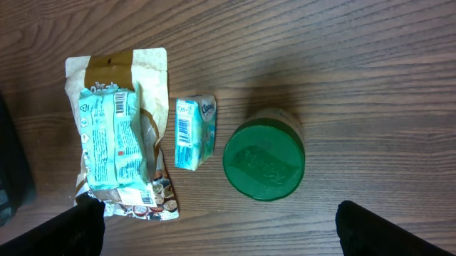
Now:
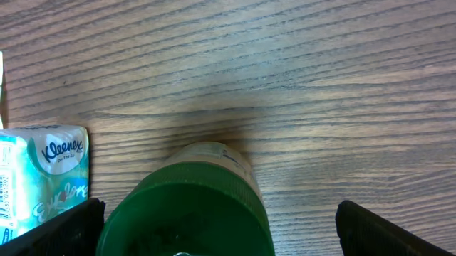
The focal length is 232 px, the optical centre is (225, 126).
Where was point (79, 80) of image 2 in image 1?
[209, 66]
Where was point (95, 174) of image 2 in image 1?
[218, 124]
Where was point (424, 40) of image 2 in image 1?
out of view
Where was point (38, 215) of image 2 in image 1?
[200, 142]
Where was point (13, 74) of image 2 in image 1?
[172, 63]
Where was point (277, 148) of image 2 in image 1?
[338, 111]
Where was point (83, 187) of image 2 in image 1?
[213, 131]
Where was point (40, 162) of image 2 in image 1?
[201, 114]
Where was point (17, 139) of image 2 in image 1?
[194, 102]
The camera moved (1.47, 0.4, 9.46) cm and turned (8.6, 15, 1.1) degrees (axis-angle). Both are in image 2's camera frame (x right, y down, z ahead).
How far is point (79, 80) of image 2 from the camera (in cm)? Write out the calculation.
Match in image 1: (209, 66)
Lens distortion: small
Corrected for the turn = (209, 66) rotated by (-8.6, -15, -1.1) degrees = (146, 101)
Disparity in x = 146 − 79 = 67 px
Pixels from centre = 146 − 225 = -79 px
Depth = (focal length × move right − pixels from centre × move ahead) ÷ disparity = (232 × 1.47 − (-79) × 9.46) ÷ 67 = (341.04 − (-747.34)) ÷ 67 = 1088.38 ÷ 67 = 16.2 cm
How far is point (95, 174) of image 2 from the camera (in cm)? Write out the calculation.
Match in image 1: (218, 124)
Lens distortion: small
Corrected for the turn = (218, 124) rotated by (-8.6, -15, -1.1) degrees = (155, 161)
Disparity in x = 155 − 95 = 60 px
Pixels from centre = 155 − 225 = -70 px
Depth = (focal length × move right − pixels from centre × move ahead) ÷ disparity = (232 × 1.47 − (-70) × 9.46) ÷ 60 = (341.04 − (-662.2)) ÷ 60 = 1003.24 ÷ 60 = 16.7 cm
